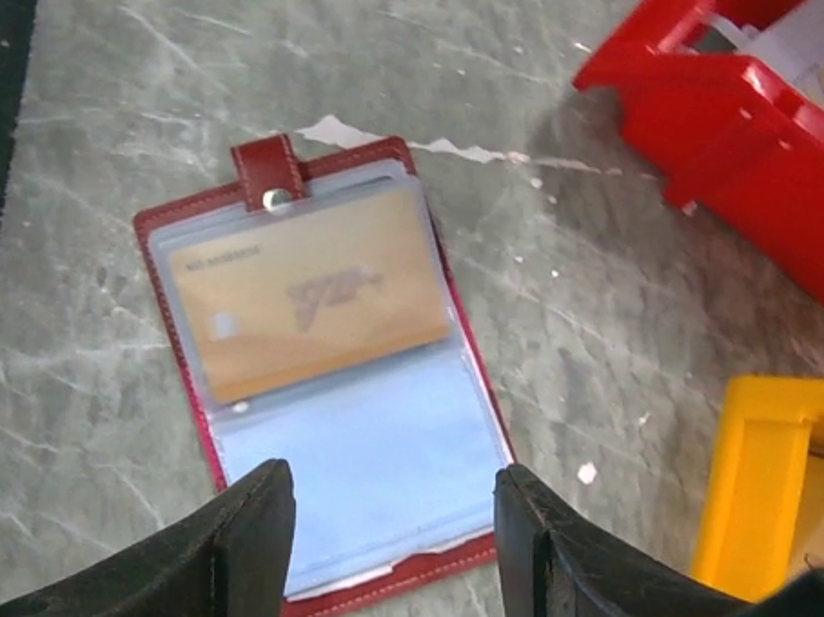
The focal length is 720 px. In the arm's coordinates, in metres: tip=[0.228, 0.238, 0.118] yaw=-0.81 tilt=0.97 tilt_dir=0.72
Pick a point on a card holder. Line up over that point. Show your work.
Card holder: pixel (389, 429)
Spot straight below the gripper: (390, 462)
Offset right in the image ~ 0.000 m
Offset up in the image ~ 0.011 m
Image right, in the arm's axes = (cos(yaw), sin(yaw)) = (cos(-0.81), sin(-0.81)) = (0.689, -0.724)
Image up, in the arm's axes = (-sin(yaw), cos(yaw)) = (0.724, 0.689)
Move = offset right * image right + offset up * image up = 0.000 * (0.689, -0.724) + 0.011 * (0.724, 0.689) = (0.008, 0.008) m
Goal = tip + move = (0.228, 0.238) + (0.008, 0.008) = (0.236, 0.246) m
Distance to move = sqrt(0.008**2 + 0.008**2) = 0.011 m
Lined up already (within 0.02 m)? 0.011 < 0.02, so yes
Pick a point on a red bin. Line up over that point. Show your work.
Red bin: pixel (739, 144)
Spot straight below the gripper: (390, 462)
Offset right in the image ~ 0.104 m
Offset up in the image ~ 0.097 m
Image right, in the arm's axes = (cos(yaw), sin(yaw)) = (cos(-0.81), sin(-0.81)) = (0.689, -0.724)
Image up, in the arm's axes = (-sin(yaw), cos(yaw)) = (0.724, 0.689)
Move = offset right * image right + offset up * image up = 0.104 * (0.689, -0.724) + 0.097 * (0.724, 0.689) = (0.142, -0.008) m
Goal = tip + move = (0.228, 0.238) + (0.142, -0.008) = (0.370, 0.230) m
Distance to move = sqrt(0.142**2 + (-0.008)**2) = 0.142 m
Lined up already (within 0.02 m)? 0.142 >= 0.02, so no
